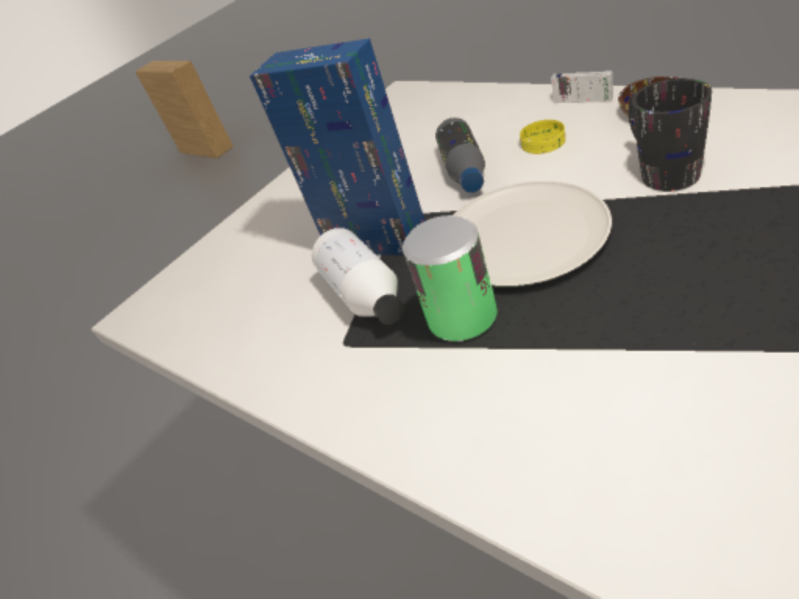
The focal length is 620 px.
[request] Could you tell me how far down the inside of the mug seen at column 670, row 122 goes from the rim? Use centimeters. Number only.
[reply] 9.6
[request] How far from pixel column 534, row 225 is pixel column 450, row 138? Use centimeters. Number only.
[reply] 20.2
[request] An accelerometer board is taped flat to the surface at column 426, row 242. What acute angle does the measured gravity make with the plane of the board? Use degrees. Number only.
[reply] 90
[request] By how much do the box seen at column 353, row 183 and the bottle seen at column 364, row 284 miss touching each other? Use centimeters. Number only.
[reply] 0.9
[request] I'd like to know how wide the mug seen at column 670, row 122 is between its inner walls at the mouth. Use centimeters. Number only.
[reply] 7.2
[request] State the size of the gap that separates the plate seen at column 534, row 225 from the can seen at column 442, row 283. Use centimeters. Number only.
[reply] 0.5
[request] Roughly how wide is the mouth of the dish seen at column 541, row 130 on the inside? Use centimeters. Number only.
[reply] 5.9
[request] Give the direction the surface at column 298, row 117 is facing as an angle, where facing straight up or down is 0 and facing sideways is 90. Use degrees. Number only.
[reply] 90
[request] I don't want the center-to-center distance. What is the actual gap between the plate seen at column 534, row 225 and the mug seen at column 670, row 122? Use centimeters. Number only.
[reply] 6.1
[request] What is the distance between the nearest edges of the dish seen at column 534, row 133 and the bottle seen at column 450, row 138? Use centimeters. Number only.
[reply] 6.0
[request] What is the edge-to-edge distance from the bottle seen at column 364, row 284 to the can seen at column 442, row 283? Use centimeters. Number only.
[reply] 2.0
